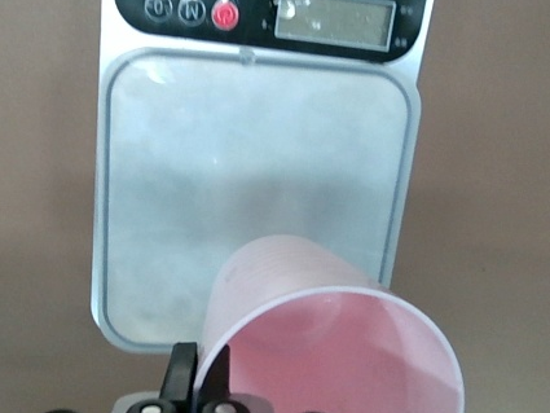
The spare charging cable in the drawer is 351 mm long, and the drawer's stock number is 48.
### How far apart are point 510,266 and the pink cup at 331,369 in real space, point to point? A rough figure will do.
roughly 16 centimetres

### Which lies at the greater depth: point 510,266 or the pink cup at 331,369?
point 510,266

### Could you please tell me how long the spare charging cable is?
351 mm

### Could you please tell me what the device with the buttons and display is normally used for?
It is normally used for weighing things.

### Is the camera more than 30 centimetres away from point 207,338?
no

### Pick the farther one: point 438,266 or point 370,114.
point 438,266

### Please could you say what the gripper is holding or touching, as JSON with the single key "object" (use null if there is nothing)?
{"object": "pink cup"}

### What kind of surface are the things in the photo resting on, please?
A plain brown surface

